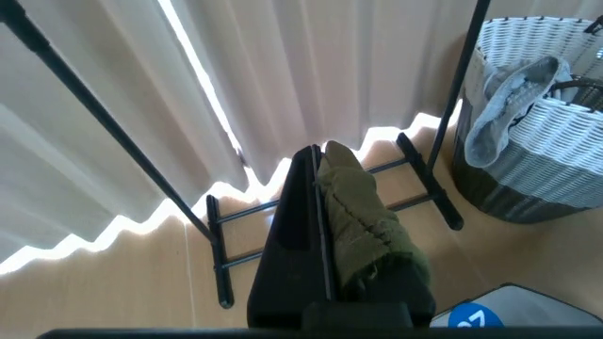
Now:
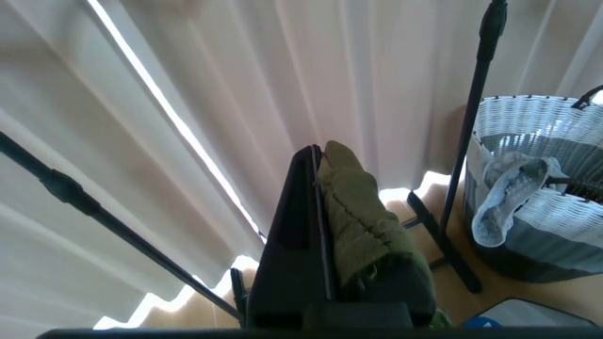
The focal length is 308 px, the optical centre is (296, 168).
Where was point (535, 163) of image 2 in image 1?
[545, 63]
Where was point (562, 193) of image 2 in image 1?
[567, 103]
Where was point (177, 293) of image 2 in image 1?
[150, 214]
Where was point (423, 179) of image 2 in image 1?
[414, 120]
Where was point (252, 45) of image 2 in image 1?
out of view
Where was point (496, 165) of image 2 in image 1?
[499, 75]
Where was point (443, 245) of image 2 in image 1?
[428, 183]
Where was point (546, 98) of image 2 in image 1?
[560, 20]
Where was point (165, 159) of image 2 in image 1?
[138, 38]
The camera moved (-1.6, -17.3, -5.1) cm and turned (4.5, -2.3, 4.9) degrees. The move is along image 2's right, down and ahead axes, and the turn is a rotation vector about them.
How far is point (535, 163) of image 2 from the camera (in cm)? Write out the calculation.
Same point in image 1: (545, 63)
Lens distortion: small
With the camera's turn undone = (545, 63) rotated by (-4.5, 2.3, -4.9) degrees = (550, 65)
Parallax in y = 65 − 163 = -98 px
Pixels from centre = 65 − 168 = -103 px
Depth = (focal length × move down − pixels from centre × move ahead) / parallax = (308 × (-17.3) − (-103) × (-5.1)) / (-98) = (-5328.4 − 525.3) / (-98) = -5853.7 / (-98) = 59.7 cm
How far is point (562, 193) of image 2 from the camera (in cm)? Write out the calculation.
Same point in image 1: (567, 103)
Lens distortion: too large to triangulate
Estimated depth ≈ 61.7 cm
